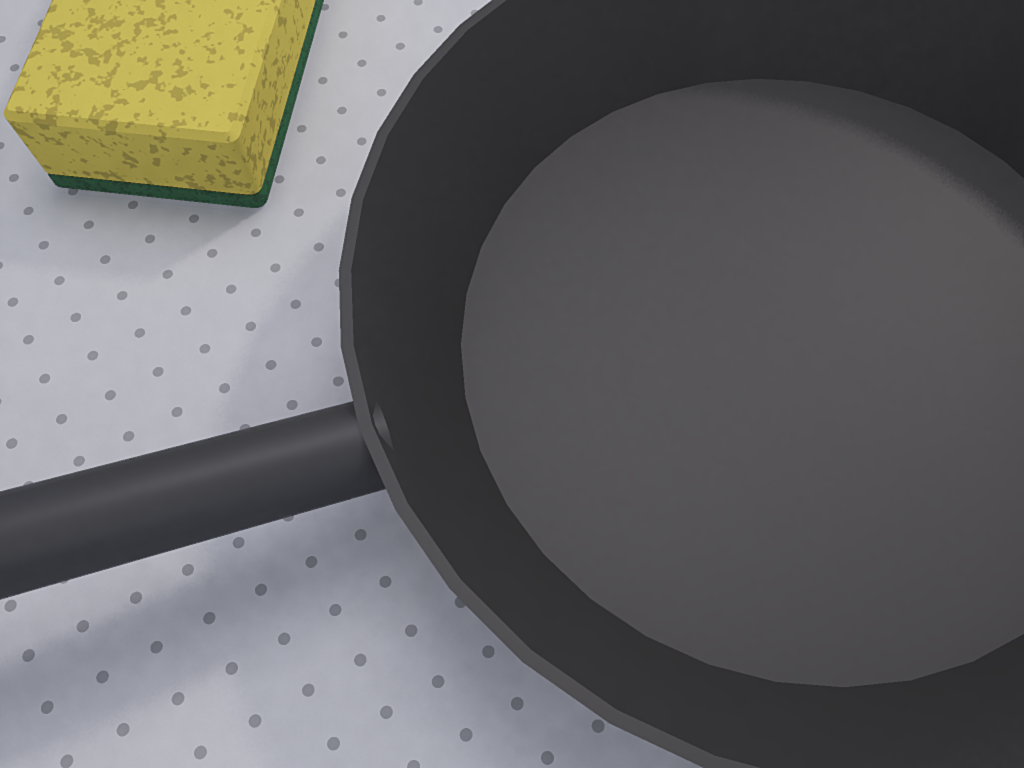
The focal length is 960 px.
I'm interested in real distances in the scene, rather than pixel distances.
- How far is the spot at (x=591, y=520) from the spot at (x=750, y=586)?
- Around 4.3 cm.
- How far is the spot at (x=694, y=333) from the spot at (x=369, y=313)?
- Around 9.3 cm.
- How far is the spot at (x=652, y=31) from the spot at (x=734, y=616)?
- Around 17.4 cm.
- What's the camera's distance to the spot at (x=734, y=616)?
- I'd say 23.7 cm.
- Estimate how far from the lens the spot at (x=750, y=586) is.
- The spot at (x=750, y=586) sits about 24.0 cm away.
